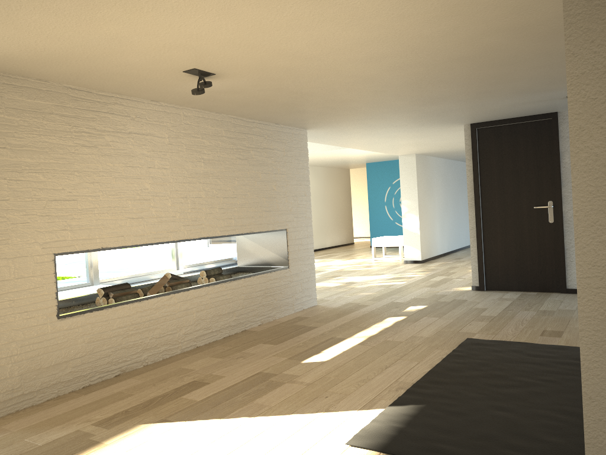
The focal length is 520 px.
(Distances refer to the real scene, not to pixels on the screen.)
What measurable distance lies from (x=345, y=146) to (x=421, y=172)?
2.42m

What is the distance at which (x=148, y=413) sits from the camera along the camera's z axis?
9.40ft

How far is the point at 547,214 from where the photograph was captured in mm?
5748

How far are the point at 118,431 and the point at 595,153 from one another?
248cm

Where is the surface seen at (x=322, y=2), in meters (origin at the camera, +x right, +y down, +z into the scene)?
(0.09, -0.95, 2.28)

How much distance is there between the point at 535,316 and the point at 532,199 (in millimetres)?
1667

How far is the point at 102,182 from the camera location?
3.57m

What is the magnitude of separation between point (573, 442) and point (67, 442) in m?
2.31

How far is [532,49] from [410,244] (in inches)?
253

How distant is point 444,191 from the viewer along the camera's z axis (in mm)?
10600

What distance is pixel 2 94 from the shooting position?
302 cm

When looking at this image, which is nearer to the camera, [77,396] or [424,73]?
[77,396]

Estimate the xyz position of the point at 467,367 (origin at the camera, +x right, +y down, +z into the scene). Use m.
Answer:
(1.03, 0.92, 3.30)

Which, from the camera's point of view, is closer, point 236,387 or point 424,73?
point 236,387

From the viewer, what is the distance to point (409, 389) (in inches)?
117

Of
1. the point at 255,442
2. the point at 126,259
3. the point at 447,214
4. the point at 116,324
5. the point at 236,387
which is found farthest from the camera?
the point at 447,214

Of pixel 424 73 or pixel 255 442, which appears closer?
pixel 255 442

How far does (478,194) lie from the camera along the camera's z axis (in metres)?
6.08

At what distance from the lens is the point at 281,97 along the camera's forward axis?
13.5 ft

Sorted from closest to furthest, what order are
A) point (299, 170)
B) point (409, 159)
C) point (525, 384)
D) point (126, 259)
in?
point (525, 384), point (299, 170), point (126, 259), point (409, 159)

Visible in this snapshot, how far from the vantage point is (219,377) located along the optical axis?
343 cm

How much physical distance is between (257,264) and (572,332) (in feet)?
10.0

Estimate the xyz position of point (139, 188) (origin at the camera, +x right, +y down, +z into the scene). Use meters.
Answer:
(-1.19, -0.23, 3.83)
